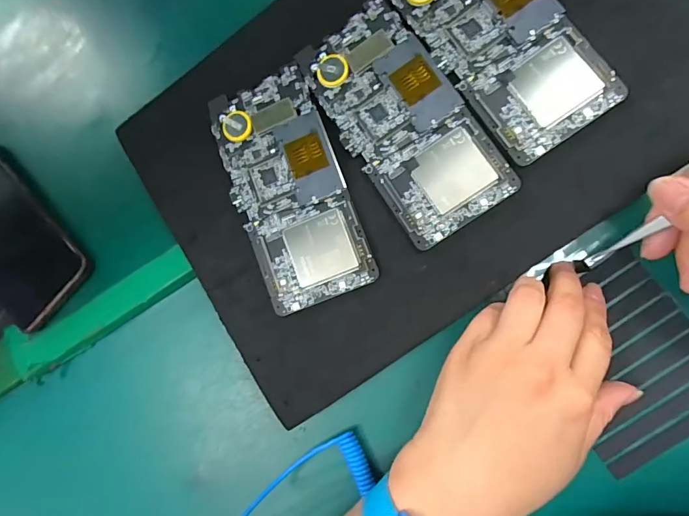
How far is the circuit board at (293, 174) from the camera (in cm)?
27.4
